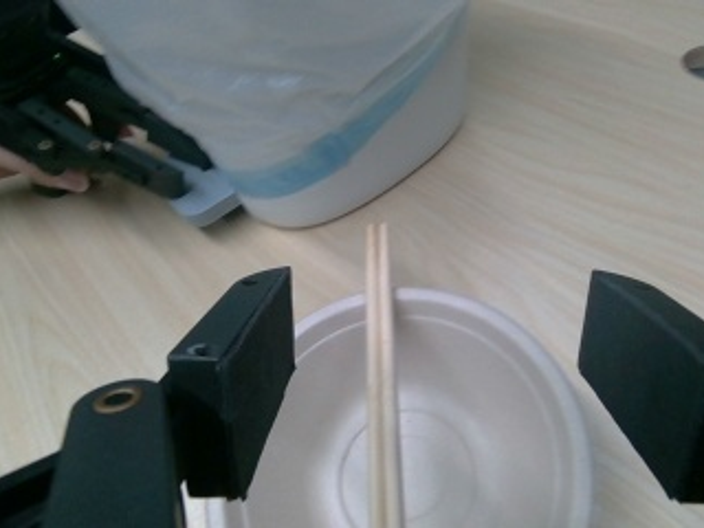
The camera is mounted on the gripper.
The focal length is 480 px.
- Is it more than 28 centimeters from the camera to the white bowl at column 498, row 441?
= no
- Is it more than 10 centimeters from the camera to pixel column 335, row 115?
= yes
- Is it more than 40 centimeters from the camera to pixel column 20, row 366?
= no
- Is it more than 58 centimeters from the camera to pixel column 135, row 150?
= no
